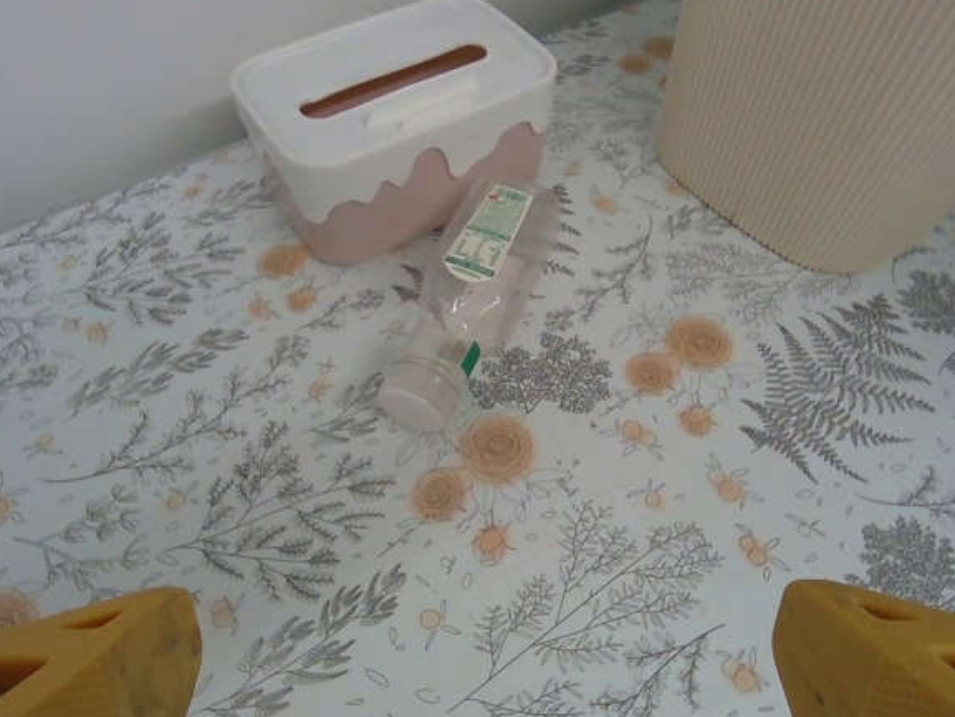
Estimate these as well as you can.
[request] my fingertips and the white tissue box at (389, 118): how far apart? [m] Roughly is fine. Leave out the unit.
[reply] 0.35
